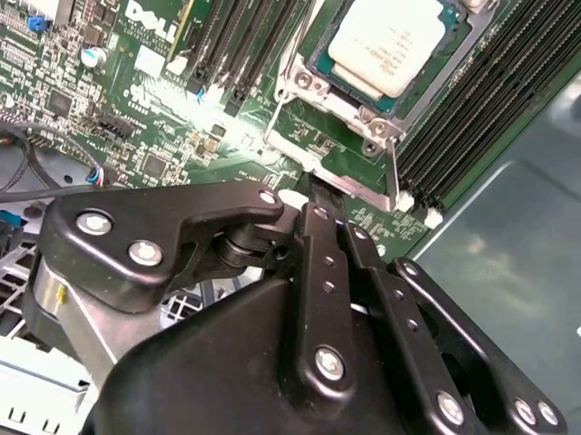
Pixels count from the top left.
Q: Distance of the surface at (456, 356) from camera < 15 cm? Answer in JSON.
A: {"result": true}
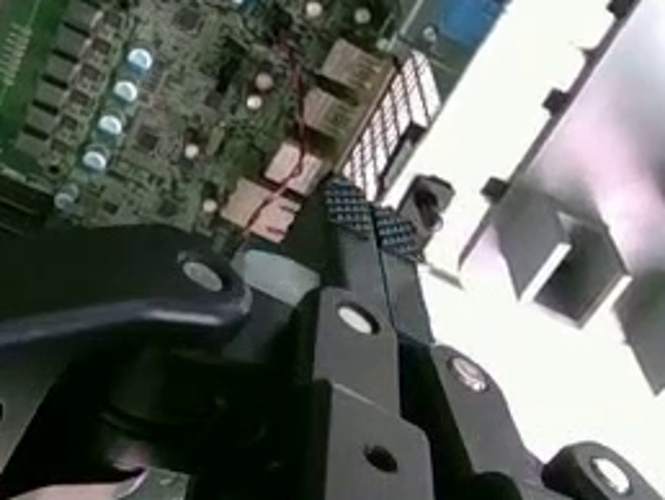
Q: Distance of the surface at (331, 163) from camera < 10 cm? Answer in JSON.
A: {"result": false}
